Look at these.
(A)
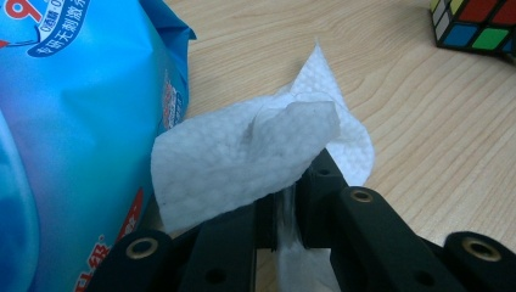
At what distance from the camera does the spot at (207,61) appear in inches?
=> approx. 6.4 in
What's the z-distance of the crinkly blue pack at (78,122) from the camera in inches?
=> approx. 2.6 in
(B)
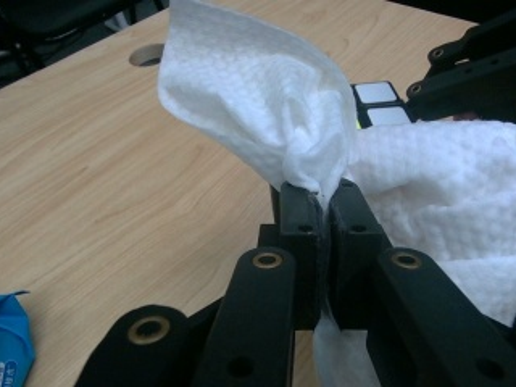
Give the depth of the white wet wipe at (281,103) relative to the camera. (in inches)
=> approx. 4.1 in
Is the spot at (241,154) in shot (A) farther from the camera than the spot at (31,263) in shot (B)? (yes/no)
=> no
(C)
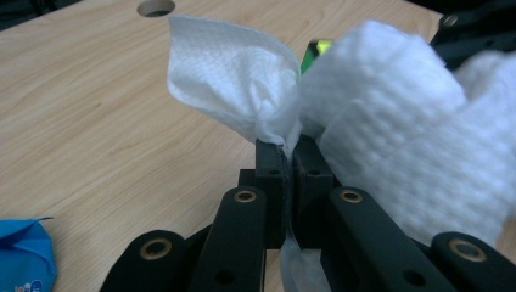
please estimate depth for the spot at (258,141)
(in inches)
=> approx. 4.1 in
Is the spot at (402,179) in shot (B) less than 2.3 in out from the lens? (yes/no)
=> no
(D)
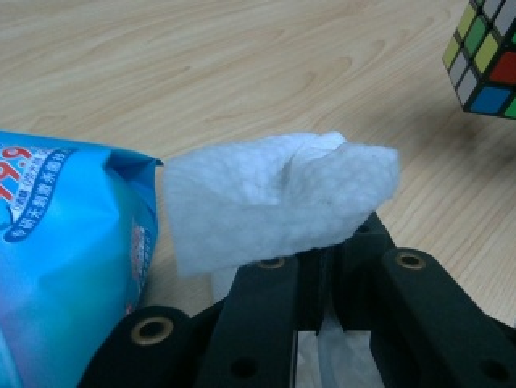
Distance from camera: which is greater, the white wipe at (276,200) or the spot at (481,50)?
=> the spot at (481,50)
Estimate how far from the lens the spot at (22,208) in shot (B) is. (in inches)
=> approx. 10.8 in
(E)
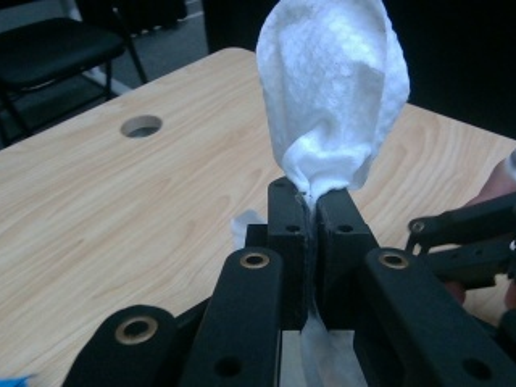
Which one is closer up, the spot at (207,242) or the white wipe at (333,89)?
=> the white wipe at (333,89)
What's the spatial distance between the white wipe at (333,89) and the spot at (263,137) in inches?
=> approx. 12.1 in
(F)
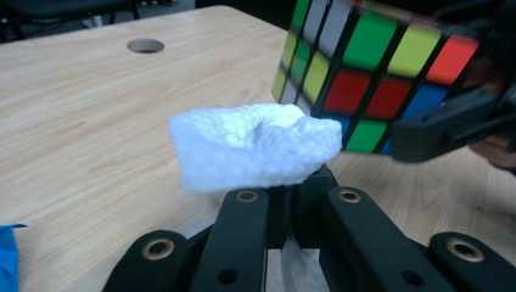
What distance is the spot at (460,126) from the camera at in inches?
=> approx. 4.2 in
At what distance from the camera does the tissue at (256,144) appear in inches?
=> approx. 3.6 in
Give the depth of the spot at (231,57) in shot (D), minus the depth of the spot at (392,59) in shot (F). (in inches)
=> 7.3 in
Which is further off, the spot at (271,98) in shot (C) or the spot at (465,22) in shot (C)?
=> the spot at (465,22) in shot (C)
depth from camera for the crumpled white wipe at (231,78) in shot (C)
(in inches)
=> approx. 4.6 in
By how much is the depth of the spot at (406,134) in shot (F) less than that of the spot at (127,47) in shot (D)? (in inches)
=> 6.7 in
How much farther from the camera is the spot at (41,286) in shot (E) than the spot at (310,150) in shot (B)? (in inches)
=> 6.9 in
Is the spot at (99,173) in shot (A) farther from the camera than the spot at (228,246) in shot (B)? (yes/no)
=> no
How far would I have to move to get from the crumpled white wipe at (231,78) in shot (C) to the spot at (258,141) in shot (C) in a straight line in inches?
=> approx. 1.3 in
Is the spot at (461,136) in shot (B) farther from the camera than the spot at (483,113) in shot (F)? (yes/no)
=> no
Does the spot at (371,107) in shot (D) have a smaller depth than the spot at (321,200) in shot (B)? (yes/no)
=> no
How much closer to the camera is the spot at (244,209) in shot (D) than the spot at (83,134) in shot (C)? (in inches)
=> 5.6 in
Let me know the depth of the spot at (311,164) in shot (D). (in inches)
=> approx. 3.5 in
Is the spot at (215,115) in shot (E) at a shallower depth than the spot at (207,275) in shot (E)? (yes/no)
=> no
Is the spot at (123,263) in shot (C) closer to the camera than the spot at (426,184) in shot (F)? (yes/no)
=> yes
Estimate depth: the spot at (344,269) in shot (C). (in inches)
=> approx. 2.5 in
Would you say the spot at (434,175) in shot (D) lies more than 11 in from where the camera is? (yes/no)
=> no
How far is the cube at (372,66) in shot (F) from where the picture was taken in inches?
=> approx. 3.7 in
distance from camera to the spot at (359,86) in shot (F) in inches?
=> approx. 3.9 in
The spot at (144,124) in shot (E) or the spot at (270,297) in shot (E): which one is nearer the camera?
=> the spot at (270,297) in shot (E)
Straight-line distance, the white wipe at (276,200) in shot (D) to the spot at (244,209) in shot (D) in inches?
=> approx. 0.4 in
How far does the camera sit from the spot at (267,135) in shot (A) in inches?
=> approx. 3.5 in
